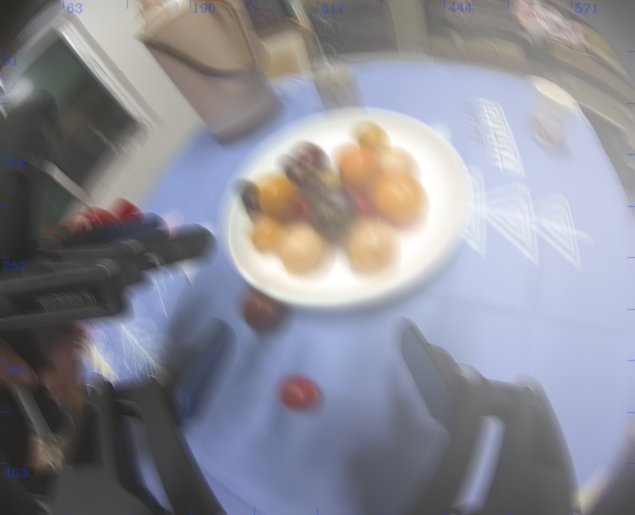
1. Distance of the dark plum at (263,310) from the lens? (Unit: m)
0.195
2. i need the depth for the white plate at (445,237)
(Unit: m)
0.173
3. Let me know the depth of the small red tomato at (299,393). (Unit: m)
0.165
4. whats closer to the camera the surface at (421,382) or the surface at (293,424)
surface at (421,382)
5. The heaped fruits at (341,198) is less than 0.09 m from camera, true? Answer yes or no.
No.
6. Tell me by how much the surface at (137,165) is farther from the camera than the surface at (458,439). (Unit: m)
0.941
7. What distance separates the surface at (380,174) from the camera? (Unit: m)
0.203
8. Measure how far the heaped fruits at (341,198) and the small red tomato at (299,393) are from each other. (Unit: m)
0.154
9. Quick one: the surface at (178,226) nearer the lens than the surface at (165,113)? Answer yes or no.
Yes.
